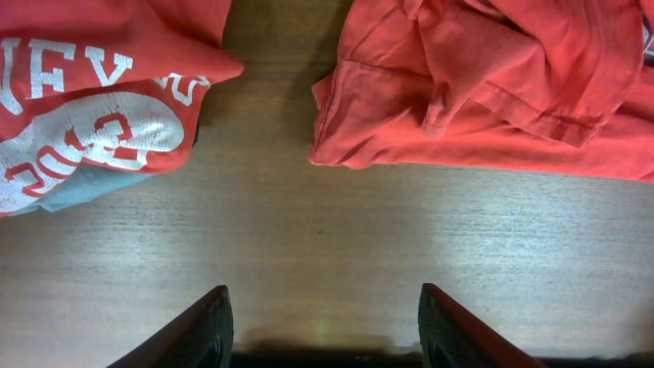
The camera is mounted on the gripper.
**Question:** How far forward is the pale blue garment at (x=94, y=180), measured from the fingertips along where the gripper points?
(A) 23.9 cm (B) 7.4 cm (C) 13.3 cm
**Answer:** C

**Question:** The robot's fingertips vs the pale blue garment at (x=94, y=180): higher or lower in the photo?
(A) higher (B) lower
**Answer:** B

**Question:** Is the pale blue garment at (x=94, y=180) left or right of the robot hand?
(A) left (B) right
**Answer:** A

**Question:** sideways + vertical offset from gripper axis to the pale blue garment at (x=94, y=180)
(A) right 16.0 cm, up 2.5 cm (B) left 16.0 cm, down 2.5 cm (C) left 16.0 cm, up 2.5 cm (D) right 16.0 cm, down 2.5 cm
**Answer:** B

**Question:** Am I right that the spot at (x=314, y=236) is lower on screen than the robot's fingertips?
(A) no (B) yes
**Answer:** A

